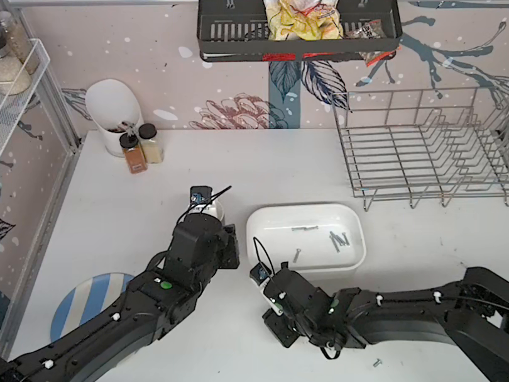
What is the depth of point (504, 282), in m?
0.520
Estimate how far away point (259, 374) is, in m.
0.853
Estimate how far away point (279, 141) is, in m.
1.257
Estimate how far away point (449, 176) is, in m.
1.083
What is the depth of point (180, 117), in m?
1.243
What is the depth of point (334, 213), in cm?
101.2
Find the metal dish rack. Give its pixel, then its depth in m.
(446, 145), 1.126 m
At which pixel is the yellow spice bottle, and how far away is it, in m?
(147, 130), 1.125 m
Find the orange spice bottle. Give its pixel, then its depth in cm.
(135, 155), 112.3 cm
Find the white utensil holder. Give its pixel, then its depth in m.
(112, 104), 1.139 m
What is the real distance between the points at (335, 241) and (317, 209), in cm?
8.6
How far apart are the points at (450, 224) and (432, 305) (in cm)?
56.0
